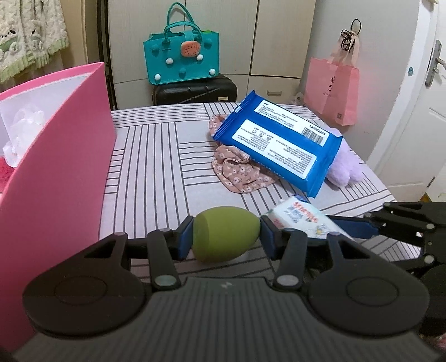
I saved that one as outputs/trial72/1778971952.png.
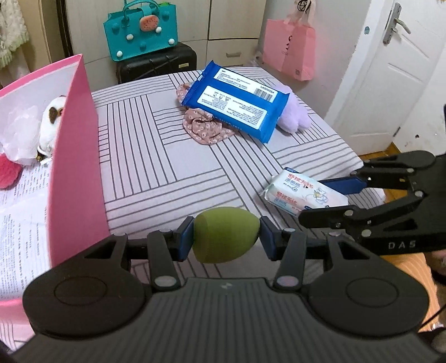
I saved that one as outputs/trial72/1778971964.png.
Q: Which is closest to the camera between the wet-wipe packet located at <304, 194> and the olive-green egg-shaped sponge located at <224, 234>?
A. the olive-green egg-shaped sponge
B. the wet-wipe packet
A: A
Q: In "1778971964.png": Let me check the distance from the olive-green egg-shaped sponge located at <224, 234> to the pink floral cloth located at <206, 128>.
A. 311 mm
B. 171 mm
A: B
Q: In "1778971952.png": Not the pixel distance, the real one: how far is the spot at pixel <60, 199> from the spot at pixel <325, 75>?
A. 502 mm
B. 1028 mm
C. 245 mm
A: B
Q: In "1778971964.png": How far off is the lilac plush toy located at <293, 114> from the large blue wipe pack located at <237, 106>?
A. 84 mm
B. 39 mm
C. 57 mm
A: A
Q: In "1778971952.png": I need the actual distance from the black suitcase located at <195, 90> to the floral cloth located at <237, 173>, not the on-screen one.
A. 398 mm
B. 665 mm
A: B
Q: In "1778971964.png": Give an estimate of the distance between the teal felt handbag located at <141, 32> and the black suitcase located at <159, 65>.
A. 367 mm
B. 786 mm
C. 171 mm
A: C
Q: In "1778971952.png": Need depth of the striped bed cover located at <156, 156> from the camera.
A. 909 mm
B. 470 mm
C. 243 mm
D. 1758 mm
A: C
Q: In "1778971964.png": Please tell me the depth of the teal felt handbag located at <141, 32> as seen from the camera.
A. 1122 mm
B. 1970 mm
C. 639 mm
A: C
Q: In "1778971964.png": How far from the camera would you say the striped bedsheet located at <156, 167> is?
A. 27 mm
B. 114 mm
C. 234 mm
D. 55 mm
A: C
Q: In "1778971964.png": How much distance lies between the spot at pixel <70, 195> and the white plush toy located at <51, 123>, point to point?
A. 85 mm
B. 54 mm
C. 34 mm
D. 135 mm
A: D
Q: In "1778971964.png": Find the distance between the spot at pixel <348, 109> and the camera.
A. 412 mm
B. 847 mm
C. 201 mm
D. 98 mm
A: B
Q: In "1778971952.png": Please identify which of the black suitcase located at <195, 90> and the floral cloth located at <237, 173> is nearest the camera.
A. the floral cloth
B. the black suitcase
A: A
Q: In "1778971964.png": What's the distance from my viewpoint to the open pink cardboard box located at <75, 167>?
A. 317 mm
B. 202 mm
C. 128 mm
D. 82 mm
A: C
